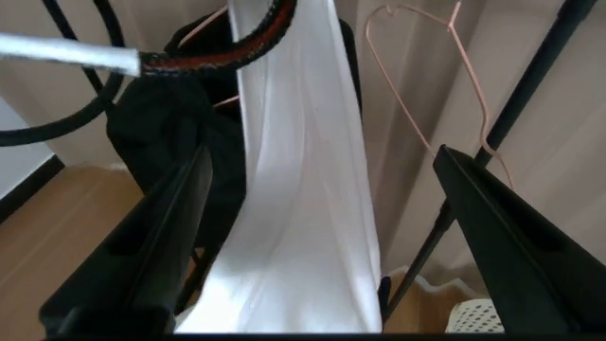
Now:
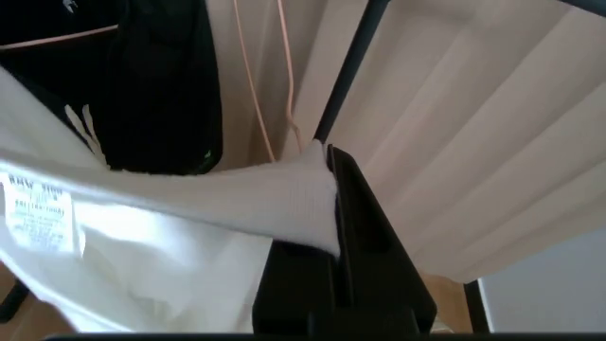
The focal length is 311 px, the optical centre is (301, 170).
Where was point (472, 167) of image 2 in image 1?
out of view
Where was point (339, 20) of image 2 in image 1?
[489, 44]
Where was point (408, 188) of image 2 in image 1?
[572, 219]
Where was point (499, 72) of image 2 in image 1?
out of view
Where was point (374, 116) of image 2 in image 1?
[527, 138]
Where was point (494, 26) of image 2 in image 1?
out of view
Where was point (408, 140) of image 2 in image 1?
[574, 163]
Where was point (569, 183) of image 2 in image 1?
out of view
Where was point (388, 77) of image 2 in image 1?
[548, 95]
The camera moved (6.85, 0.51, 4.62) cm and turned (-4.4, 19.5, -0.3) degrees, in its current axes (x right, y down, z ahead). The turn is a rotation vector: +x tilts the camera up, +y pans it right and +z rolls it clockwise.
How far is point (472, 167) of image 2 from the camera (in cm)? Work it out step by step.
In image 1: out of view, so can't triangulate
Estimated depth: about 83.3 cm
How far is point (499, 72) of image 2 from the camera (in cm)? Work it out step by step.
In image 1: out of view, so can't triangulate
Estimated depth: about 59.9 cm
